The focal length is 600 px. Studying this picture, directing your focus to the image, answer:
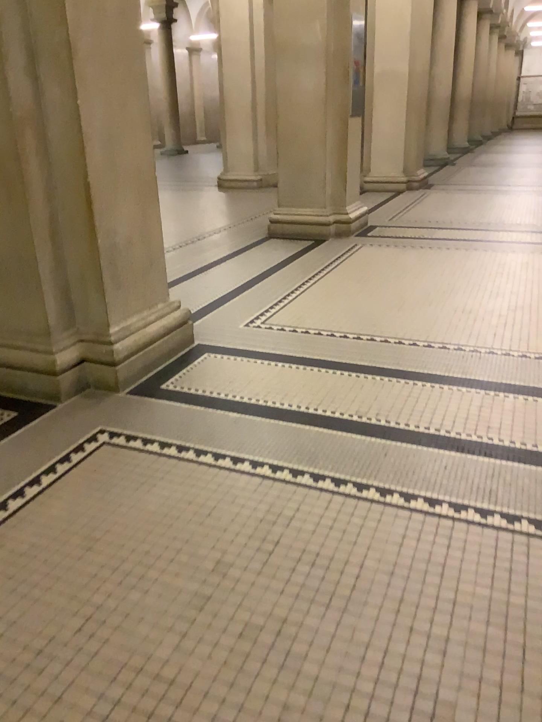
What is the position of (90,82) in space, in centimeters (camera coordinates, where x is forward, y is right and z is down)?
(257, -77, -116)

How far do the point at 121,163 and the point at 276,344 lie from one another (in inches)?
51.2

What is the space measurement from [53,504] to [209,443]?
25.2 inches

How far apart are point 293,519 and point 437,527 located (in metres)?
0.45

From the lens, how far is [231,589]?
1.66 meters

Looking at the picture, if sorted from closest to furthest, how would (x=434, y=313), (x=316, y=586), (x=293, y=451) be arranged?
(x=316, y=586)
(x=293, y=451)
(x=434, y=313)

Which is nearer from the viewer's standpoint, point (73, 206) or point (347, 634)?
point (347, 634)

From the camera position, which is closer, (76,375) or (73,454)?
(73,454)

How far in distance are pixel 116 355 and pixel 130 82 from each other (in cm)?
127

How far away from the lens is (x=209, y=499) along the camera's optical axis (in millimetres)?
2062

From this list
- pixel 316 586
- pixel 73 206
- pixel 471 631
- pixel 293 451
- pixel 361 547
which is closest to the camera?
pixel 471 631

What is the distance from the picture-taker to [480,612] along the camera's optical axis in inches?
61.5

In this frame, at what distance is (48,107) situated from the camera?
8.31ft

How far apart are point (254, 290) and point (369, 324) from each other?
1096mm

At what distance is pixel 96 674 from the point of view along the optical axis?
142cm

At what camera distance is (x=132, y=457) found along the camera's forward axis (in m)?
2.35

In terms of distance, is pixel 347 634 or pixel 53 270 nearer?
pixel 347 634

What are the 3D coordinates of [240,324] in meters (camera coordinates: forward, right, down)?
(3.81, -0.19, -0.18)

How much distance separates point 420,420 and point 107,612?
1497 millimetres

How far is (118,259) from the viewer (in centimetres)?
285

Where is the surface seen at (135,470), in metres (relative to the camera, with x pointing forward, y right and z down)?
(2.25, -0.51, 0.44)

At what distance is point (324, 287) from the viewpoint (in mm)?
4512

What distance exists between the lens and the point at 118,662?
144 cm
